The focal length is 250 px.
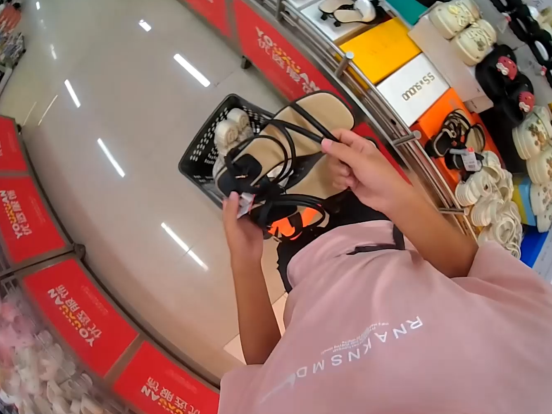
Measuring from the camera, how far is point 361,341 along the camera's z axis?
0.222m

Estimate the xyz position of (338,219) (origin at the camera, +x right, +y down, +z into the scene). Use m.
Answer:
(0.214, 0.043, 0.856)

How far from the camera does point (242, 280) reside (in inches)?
17.00

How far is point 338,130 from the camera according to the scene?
1.103ft

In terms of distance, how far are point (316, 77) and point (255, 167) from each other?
0.621 metres

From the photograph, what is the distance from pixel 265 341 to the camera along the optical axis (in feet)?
1.420

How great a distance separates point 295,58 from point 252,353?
93.4 cm

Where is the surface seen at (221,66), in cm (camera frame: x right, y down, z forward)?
(-41.6, -99.5, 159.3)

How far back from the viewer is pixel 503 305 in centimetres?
15.0

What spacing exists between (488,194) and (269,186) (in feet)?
2.193

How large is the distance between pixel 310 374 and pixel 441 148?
2.147 ft

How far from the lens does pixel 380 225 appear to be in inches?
21.93

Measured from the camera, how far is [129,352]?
1.133m

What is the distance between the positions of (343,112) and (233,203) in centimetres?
22.0

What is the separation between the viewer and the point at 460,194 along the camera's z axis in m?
0.629

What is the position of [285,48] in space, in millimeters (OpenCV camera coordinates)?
(21, -605, 834)

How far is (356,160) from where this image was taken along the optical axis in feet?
0.984
